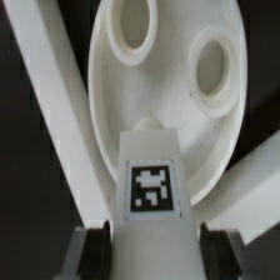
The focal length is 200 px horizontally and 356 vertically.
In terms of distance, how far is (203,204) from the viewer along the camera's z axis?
0.144m

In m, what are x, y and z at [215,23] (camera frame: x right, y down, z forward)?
(0.050, -0.044, 0.135)

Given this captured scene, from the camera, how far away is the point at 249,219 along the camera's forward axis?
134 mm

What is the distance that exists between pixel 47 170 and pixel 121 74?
8.8cm

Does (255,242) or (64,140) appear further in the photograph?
(255,242)

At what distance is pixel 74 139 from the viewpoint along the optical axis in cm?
14.0

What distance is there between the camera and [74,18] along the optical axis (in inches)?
6.18

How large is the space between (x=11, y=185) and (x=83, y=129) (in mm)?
93

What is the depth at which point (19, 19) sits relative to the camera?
0.130m

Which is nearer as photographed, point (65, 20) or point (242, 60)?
point (242, 60)

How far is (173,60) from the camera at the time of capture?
5.66 inches

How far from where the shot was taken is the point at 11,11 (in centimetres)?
13.0

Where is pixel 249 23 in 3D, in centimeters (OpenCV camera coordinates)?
(7.9, -4.7, 14.5)

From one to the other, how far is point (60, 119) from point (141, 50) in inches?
2.46

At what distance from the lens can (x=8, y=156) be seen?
0.594 ft

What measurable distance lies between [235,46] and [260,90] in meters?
0.048

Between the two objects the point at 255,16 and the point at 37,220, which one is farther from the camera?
the point at 37,220

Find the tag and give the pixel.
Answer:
(151, 189)
